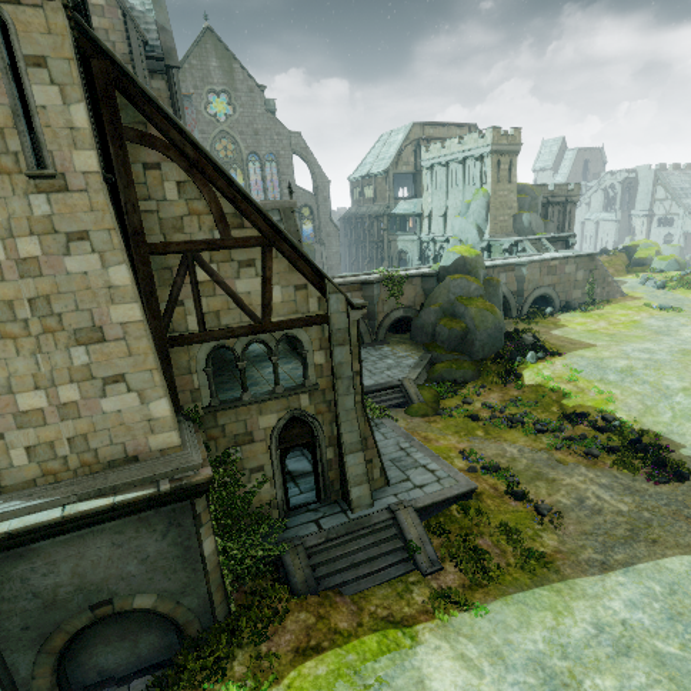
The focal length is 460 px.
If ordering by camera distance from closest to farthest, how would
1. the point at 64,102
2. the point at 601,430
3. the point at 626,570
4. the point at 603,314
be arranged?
the point at 64,102 < the point at 626,570 < the point at 601,430 < the point at 603,314

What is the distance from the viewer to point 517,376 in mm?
27179

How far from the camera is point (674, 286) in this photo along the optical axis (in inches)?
1822

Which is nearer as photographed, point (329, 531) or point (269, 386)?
point (329, 531)

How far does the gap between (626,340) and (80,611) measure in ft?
110

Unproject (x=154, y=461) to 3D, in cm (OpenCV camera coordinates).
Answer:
(-423, 262, 1033)

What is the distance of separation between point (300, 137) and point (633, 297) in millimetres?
44785

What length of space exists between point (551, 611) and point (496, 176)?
4607 centimetres

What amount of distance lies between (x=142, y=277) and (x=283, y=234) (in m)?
3.78

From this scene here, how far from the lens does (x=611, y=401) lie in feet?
77.5

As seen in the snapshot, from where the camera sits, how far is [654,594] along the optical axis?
1199 centimetres

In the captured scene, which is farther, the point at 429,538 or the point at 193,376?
the point at 429,538

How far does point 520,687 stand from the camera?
9848 mm

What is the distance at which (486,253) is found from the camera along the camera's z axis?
1956 inches

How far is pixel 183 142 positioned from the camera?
38.2 ft

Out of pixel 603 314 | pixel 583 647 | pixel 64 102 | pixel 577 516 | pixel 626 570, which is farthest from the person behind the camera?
pixel 603 314

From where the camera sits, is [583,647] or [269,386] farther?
[269,386]

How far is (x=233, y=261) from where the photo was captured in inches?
502

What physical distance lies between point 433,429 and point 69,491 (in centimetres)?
1682

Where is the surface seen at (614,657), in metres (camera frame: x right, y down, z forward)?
(6.59, 7.63, 10.35)

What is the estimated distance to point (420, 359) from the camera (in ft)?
101

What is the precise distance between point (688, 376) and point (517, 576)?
18748 mm

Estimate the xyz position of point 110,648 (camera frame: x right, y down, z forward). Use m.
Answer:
(-5.65, 7.34, 10.92)
